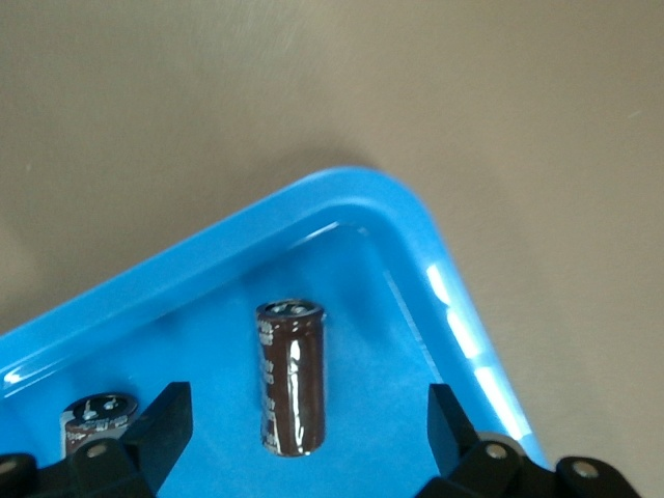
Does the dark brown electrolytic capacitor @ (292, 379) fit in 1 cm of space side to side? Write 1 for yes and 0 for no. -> 0
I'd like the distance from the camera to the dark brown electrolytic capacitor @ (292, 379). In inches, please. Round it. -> Estimated at 6 in.
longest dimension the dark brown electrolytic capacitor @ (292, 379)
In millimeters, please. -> It's 66 mm long.
